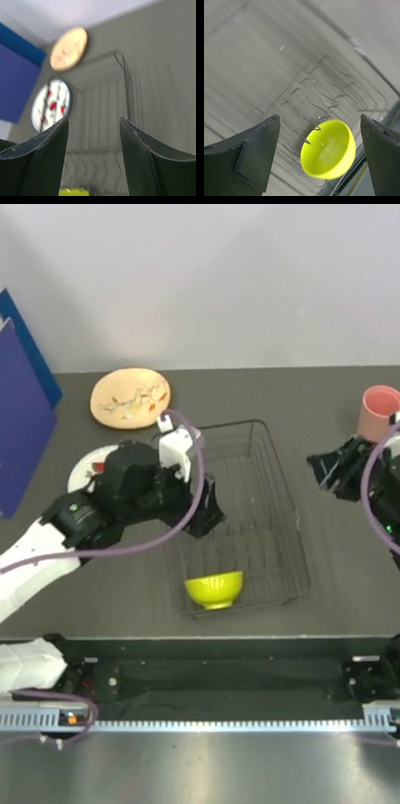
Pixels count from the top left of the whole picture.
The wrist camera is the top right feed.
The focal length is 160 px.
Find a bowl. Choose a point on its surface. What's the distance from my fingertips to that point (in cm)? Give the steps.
Where the fingertips would meet: pixel (319, 118), depth ≈ 14.9 cm
Bowl: pixel (328, 148), depth ≈ 31.8 cm
Forward = object depth - fingertip depth = 31.8 - 14.9 = 16.9 cm
Right of the fingertips ≈ 2.0 cm
Down from the fingertips ≈ 8.0 cm
Distance = √(forward² + right² + down²) = √(16.9² + 2.0² + 8.0²) = 18.8 cm
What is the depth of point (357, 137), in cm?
39.6
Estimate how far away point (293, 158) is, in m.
0.347
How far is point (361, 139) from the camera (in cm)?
39.8
